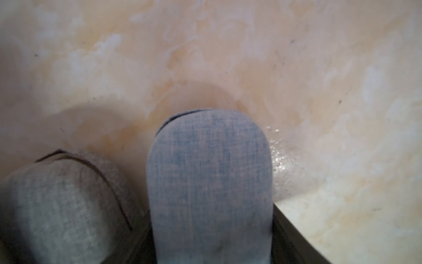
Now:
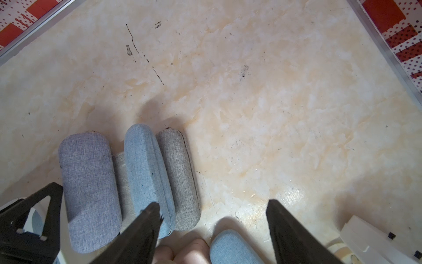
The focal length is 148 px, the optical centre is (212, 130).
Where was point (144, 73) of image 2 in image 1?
out of view
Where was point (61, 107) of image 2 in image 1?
out of view
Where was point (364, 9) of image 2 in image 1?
out of view
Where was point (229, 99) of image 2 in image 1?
[276, 50]
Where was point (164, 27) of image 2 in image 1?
out of view
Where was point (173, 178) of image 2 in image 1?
out of view
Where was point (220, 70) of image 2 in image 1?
out of view
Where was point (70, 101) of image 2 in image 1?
out of view
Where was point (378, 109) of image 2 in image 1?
out of view
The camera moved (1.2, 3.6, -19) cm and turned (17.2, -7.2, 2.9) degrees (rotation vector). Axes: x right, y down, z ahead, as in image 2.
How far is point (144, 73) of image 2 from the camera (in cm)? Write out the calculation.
Match in image 1: out of view, so can't triangulate
Depth by eye: about 29.8 cm
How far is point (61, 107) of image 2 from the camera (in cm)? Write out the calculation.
Match in image 1: out of view, so can't triangulate
Depth by eye: about 32.0 cm
